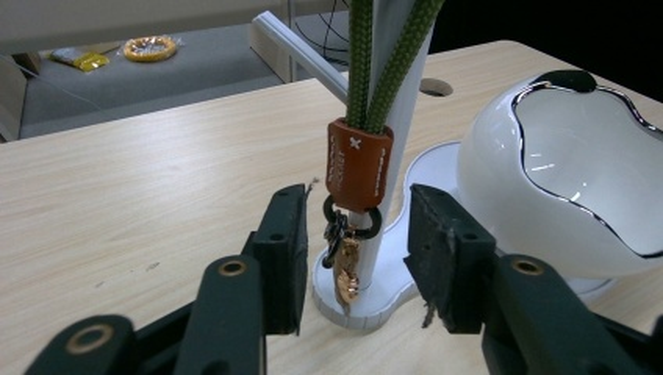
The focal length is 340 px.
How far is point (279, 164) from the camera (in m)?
0.314
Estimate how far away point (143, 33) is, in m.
1.200
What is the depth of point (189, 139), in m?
0.333
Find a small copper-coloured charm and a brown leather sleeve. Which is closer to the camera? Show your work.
Small copper-coloured charm: pixel (347, 271), depth ≈ 16.9 cm
Brown leather sleeve: pixel (358, 164), depth ≈ 12.3 cm
Comparison: 12.3 < 16.9
Closer to the camera: brown leather sleeve
